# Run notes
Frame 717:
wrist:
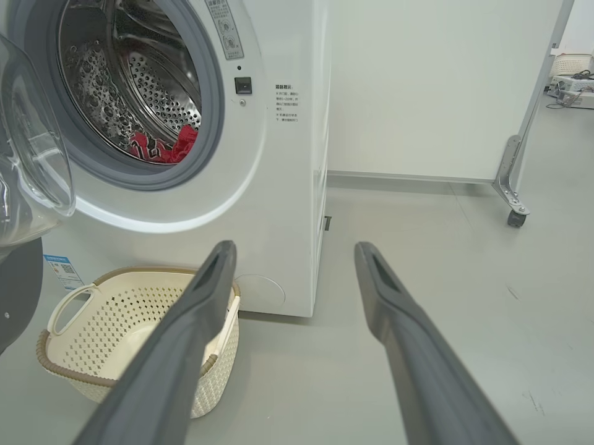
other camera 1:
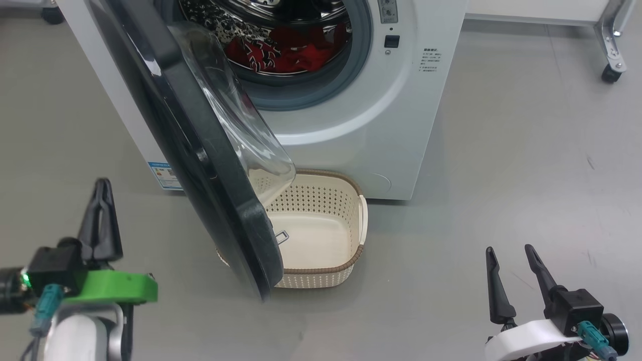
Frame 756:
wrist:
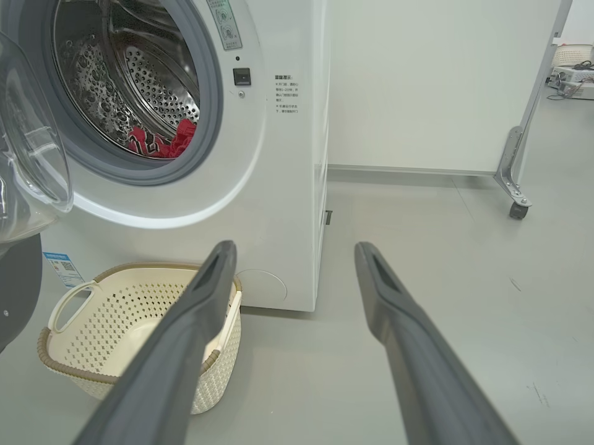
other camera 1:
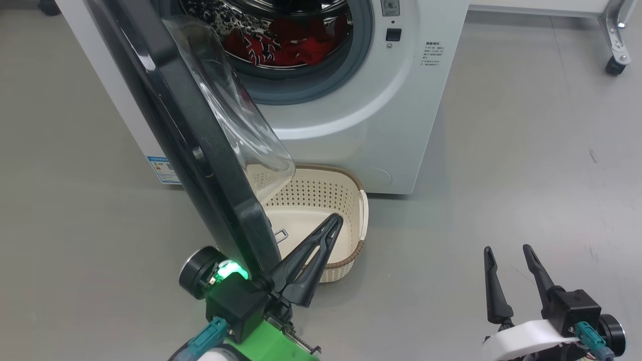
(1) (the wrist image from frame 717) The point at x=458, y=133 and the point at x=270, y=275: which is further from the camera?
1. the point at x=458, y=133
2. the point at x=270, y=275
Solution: 1
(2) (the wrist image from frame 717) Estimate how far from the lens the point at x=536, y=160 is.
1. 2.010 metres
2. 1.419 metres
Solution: 2
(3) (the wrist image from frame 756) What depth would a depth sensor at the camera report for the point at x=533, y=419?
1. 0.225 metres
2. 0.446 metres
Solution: 2
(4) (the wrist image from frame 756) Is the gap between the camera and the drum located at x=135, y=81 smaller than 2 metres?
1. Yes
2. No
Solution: 1
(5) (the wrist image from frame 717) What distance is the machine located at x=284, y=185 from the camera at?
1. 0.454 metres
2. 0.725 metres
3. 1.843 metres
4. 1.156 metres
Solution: 1
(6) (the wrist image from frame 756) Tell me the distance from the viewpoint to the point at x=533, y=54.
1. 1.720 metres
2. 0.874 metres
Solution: 2
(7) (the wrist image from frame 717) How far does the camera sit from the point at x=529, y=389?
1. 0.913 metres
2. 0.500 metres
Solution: 2
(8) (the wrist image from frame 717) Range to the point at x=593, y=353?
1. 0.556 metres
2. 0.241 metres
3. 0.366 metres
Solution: 1
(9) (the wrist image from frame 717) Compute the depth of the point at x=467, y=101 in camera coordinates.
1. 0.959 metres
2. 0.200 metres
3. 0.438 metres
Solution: 1
